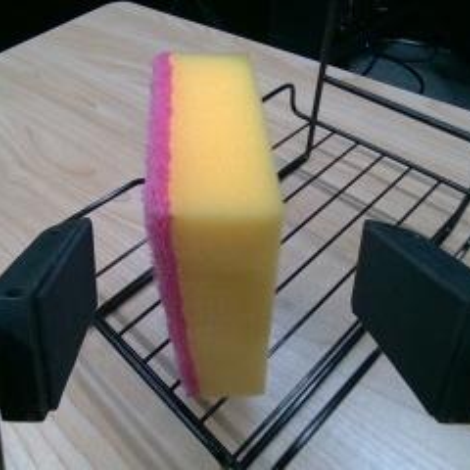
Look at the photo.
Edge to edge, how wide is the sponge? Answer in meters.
0.028
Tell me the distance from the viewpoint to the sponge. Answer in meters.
0.087
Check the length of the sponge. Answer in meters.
0.119
